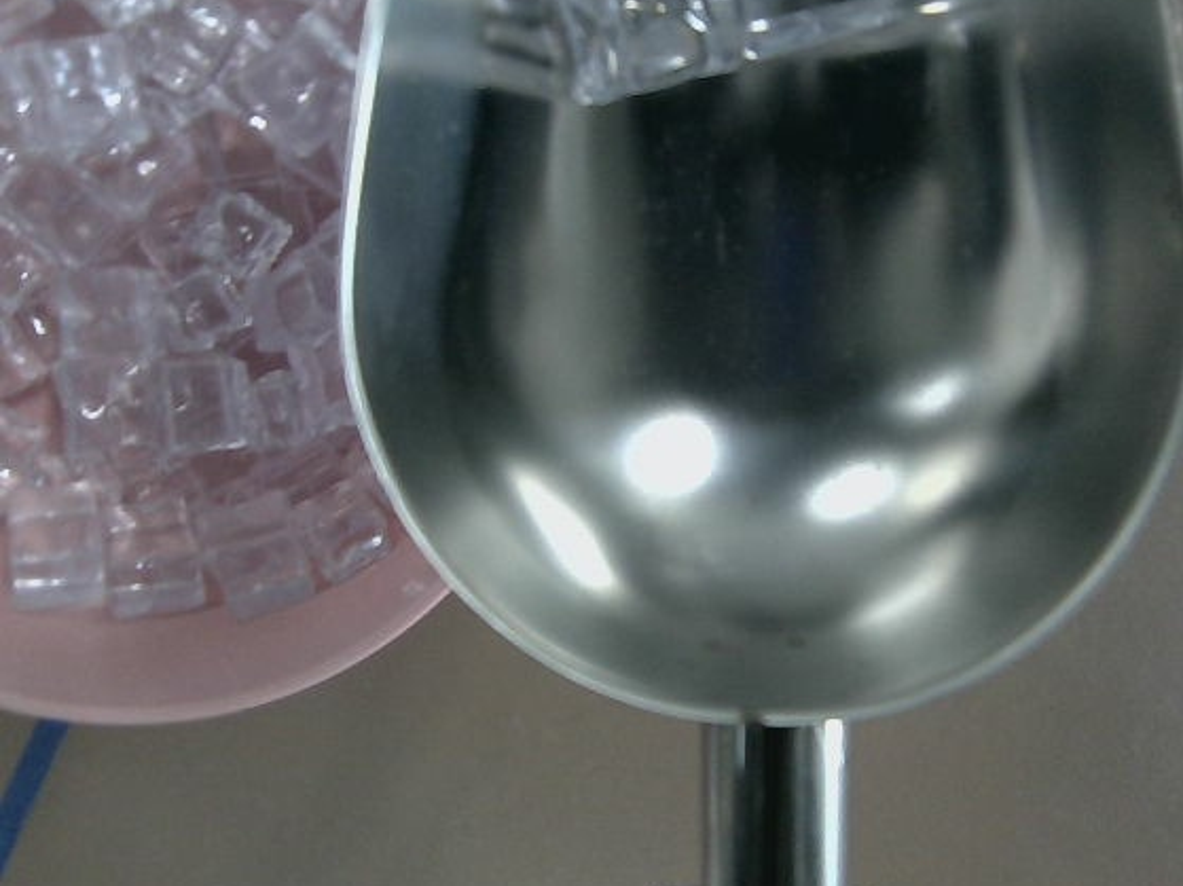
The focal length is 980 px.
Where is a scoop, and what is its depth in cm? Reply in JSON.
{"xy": [769, 377], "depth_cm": 13.0}
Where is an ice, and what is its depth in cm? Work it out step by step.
Location: (53, 521)
Opposite edges: (52, 487), (59, 607)
Span in pixels = √((59 − 52)² + (607 − 487)²) = 120 px
Physical span ≈ 3.2 cm
Distance from the camera = focal length × physical span / span in pixels = 980 × 3.2 / 120 = 26.1 cm
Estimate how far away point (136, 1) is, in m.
0.215
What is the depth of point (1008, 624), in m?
0.111
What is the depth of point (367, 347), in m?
0.115
